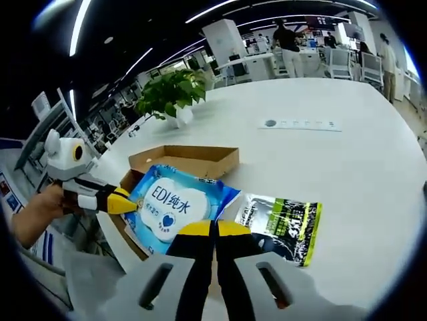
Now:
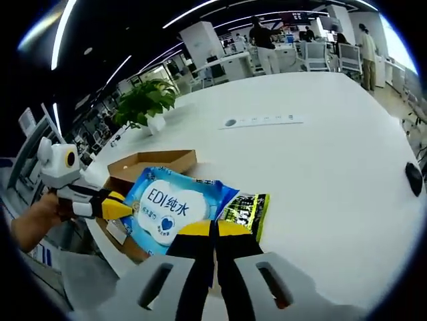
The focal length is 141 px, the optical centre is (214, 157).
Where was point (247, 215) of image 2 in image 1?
[298, 224]
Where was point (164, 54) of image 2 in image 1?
[185, 49]
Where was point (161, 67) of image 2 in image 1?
[182, 62]
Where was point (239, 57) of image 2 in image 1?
[263, 58]
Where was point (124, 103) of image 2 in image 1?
[151, 91]
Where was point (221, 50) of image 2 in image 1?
[243, 49]
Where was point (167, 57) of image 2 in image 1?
[189, 52]
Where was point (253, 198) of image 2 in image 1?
[302, 207]
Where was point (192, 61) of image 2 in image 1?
[213, 59]
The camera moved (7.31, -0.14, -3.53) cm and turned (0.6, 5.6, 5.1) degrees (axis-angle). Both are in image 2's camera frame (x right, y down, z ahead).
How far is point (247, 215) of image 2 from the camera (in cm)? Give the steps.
Same point in image 1: (298, 224)
Lens distortion: too large to triangulate
Estimated depth ≈ 24.0 cm
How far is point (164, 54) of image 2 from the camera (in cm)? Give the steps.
Same point in image 1: (185, 49)
Lens distortion: too large to triangulate
Estimated depth ≈ 467.4 cm
